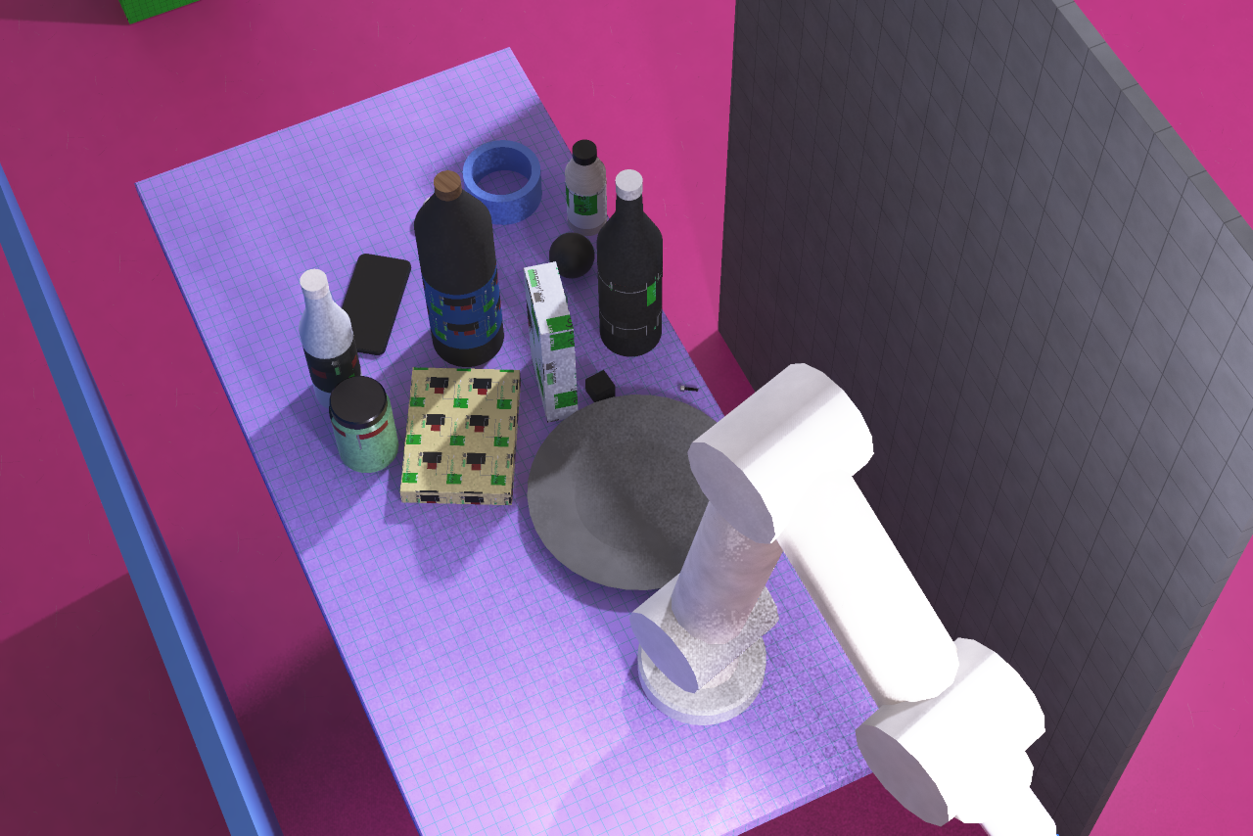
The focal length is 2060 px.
What's the range from the camera to the bottle at x=585, y=190?
1. 5 feet
2. 8 feet
2.
Kindly provide the distance between the bottle at x=585, y=190 and the spot at x=1086, y=82.
1. 4 feet
2. 2 feet
2.
How far does the spot at x=211, y=436 lie from the point of view of this shot?
1. 2 feet
2. 4 feet
3. 12 feet
4. 6 feet
3.
